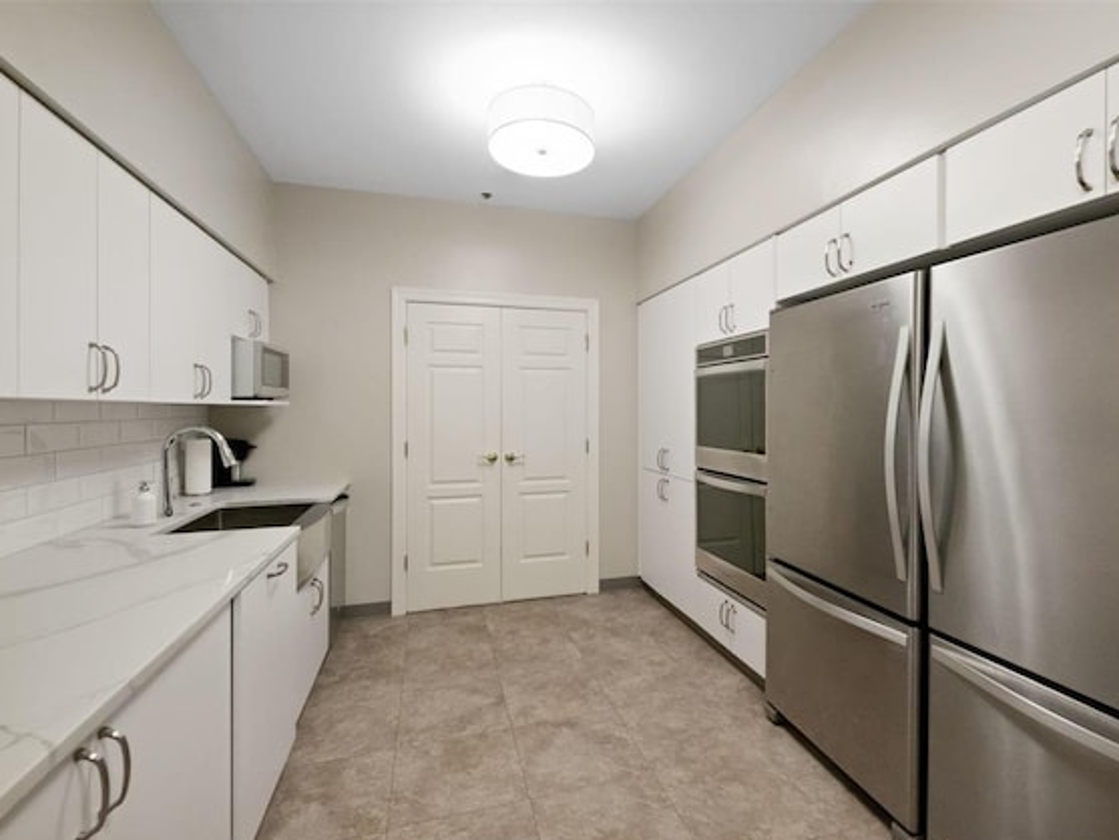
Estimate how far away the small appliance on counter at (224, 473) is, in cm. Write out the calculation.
Edges: (233, 438), (233, 486)
Real size ≈ 27.9 cm
Apparent size = 486 - 438 = 48 px
Focal length ≈ 560 px
Depth = focal length * real size / apparent size = 560 * 27.9 / 48 = 325.5 cm
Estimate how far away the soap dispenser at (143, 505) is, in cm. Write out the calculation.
Edges: (145, 480), (145, 525)
Real size ≈ 16.4 cm
Apparent size = 525 - 480 = 45 px
Depth = focal length * real size / apparent size = 560 * 16.4 / 45 = 204.1 cm
